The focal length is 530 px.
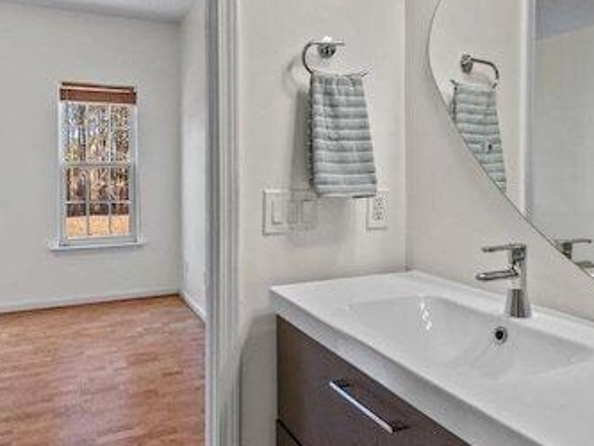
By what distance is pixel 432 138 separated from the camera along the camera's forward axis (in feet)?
5.24

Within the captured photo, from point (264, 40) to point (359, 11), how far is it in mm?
342

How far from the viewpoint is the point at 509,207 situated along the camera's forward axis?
133cm

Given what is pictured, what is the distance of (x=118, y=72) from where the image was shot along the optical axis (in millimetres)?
4922

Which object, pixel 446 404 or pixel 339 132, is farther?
pixel 339 132

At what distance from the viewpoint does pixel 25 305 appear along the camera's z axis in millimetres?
4787

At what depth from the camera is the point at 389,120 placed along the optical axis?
1.69 meters

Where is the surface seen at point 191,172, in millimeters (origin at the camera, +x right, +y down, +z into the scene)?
(-923, -464, 4803)

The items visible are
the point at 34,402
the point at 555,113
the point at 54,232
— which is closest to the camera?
the point at 555,113

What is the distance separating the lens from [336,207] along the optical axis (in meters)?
1.64

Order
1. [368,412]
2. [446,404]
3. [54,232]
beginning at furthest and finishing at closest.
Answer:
[54,232] > [368,412] > [446,404]

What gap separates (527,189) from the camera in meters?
1.27

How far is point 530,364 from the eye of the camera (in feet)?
3.66

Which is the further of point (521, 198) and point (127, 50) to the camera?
point (127, 50)

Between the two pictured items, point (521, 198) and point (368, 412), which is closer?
point (368, 412)

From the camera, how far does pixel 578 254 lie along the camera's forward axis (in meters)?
1.16

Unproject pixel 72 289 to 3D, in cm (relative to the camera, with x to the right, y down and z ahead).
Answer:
(-198, 58, 494)

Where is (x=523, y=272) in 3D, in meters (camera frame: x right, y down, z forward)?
(0.53, 0.11, 1.22)

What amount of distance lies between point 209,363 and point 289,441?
32 cm

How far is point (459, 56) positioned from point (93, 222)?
14.2ft

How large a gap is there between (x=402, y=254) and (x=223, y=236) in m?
0.61

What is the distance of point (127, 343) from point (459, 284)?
2985 millimetres

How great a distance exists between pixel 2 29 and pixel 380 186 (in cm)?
422
